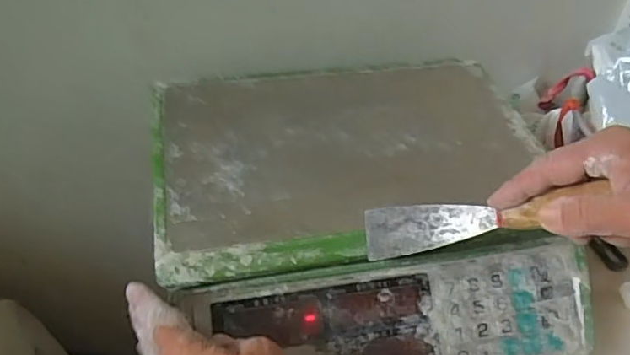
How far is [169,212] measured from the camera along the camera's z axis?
40.7 centimetres

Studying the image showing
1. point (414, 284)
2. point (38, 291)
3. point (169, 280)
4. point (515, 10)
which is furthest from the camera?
point (38, 291)

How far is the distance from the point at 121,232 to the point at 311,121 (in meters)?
0.35

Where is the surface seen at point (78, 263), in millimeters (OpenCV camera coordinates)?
(-303, 111, 723)

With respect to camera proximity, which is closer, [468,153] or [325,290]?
[325,290]

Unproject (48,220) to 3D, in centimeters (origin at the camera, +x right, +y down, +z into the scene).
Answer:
(-31.6, 5.2, 67.4)

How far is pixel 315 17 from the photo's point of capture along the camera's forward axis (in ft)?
1.92

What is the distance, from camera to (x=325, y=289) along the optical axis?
1.306 ft

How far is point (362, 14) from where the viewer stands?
0.59 meters

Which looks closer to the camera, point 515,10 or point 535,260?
point 535,260

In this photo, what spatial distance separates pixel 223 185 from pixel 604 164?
0.867ft

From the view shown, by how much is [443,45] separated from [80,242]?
0.51 meters

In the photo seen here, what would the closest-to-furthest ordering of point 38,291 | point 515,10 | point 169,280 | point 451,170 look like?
point 169,280 < point 451,170 < point 515,10 < point 38,291

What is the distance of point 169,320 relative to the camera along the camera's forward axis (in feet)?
1.08

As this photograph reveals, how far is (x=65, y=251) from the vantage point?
707mm

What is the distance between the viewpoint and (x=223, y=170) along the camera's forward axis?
1.447 feet

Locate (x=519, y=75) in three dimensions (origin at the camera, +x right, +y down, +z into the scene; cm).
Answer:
(26.4, -13.1, 70.9)

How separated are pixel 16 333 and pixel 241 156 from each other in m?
0.38

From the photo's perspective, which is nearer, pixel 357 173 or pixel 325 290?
pixel 325 290

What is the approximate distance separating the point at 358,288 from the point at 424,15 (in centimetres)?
34.9

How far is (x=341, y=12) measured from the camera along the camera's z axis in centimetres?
58.6

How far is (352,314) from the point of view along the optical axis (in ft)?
1.30

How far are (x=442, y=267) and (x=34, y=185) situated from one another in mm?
475
